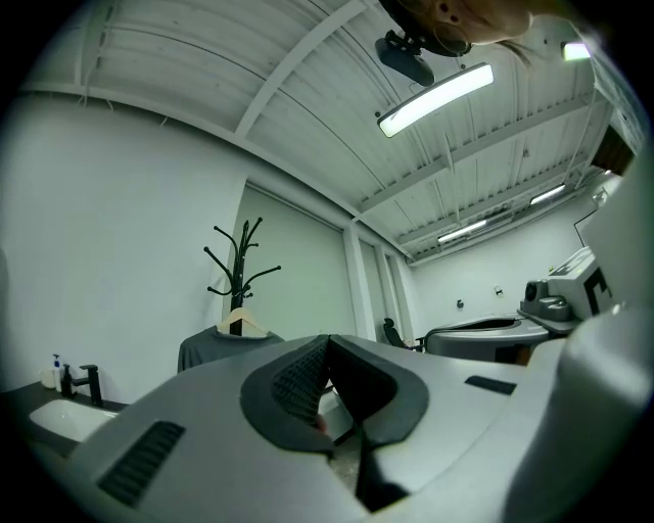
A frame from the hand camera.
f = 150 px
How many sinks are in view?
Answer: One sink
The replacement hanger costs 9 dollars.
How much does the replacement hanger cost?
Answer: 9 dollars
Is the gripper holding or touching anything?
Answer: No, the gripper doesn't appear to be holding anything.
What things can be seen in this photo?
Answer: Coat rack, shirt on a hanger, sink, faucet, soap bottle, ceiling lights, grey and black equipment
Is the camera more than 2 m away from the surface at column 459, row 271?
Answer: yes
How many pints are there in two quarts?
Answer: Four pints
